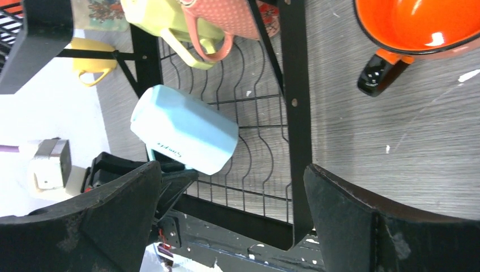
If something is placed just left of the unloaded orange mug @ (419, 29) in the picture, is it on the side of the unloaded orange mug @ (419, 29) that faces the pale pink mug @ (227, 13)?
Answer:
Yes
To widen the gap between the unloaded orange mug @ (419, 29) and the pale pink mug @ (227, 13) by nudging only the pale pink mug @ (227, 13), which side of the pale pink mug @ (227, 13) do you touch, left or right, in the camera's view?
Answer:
Right
